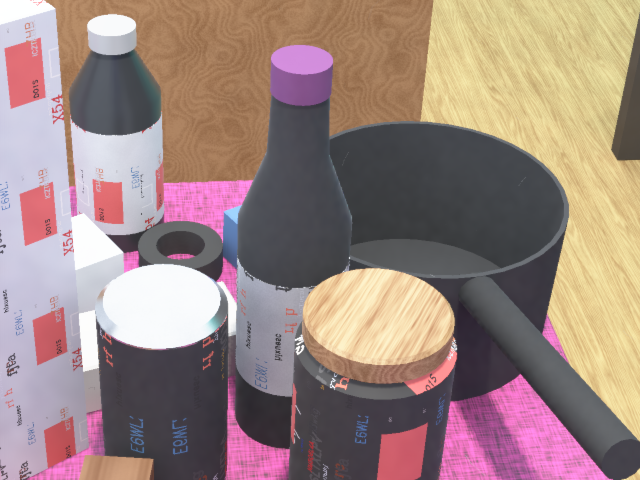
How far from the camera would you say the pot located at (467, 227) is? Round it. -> 35 inches
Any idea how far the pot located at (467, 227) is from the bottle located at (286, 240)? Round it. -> 10 inches
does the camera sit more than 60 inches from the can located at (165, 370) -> No
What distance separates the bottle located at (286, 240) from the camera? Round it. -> 26 inches
